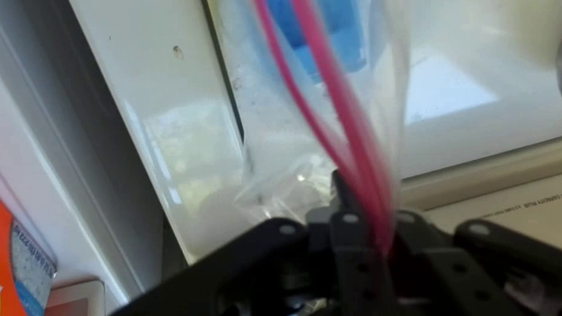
The spot at pixel (34, 99) and the spot at pixel (521, 138): how much farther off is the second one? (in m)
0.105 metres
The spot at pixel (81, 79) and the spot at pixel (149, 284): how much farther off is the second one? (in m)
0.087 metres
The spot at pixel (147, 23) and the spot at pixel (34, 217): how much farther off is the second one? (in m)
0.065 metres
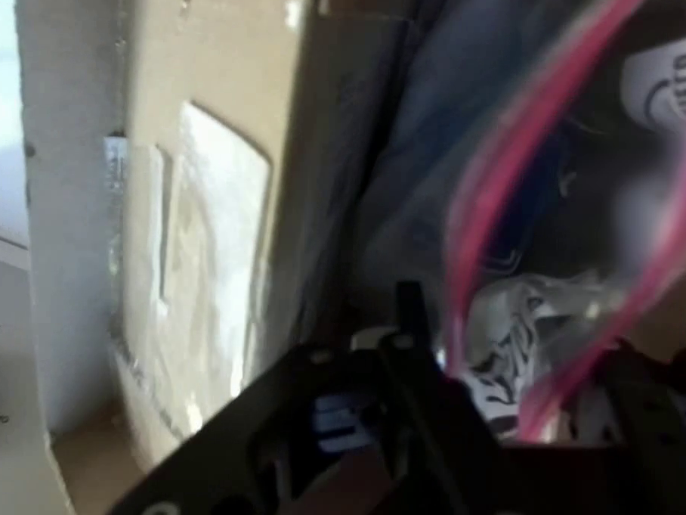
The spot at pixel (618, 420) and the spot at pixel (68, 38): how much farther off is the second one? (in m)
0.096 metres
The spot at pixel (307, 70) and the spot at pixel (104, 267): how much farther off is the second one? (in m)
0.104 metres
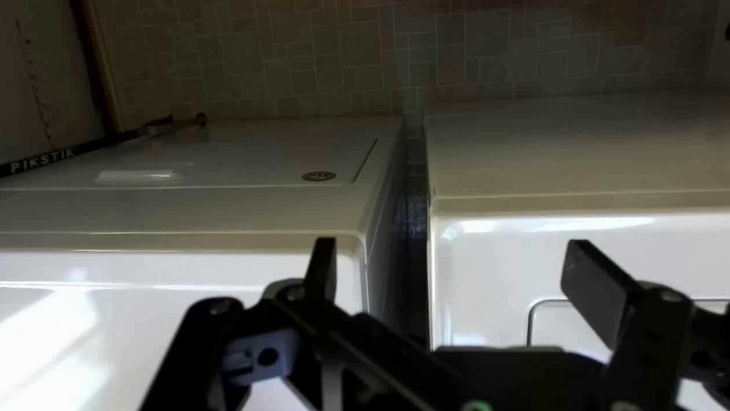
The spot at pixel (234, 281) and the spot at pixel (84, 125): how much farther off is the second one? (in m)
0.577 metres
The spot at pixel (348, 319) and the spot at pixel (88, 26): how much farther off is the second one? (in m)
0.862 metres
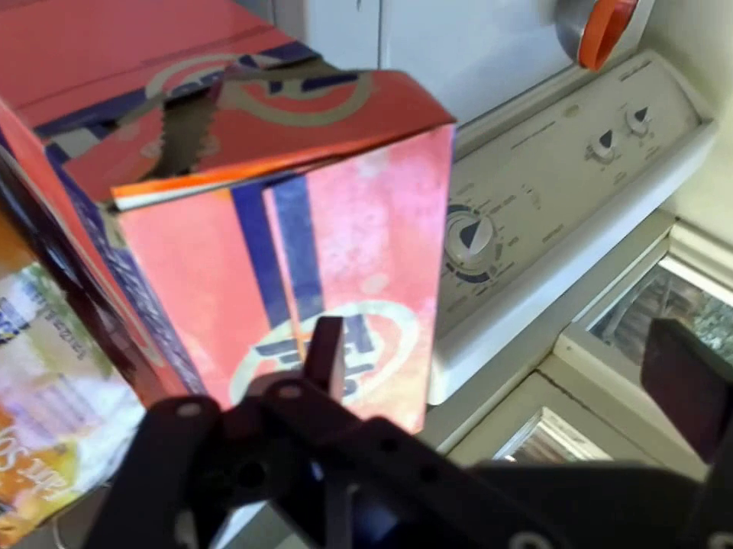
The spot at pixel (727, 513) and the spot at pixel (606, 325): how much farther off is the second one? (in m)
0.900 metres
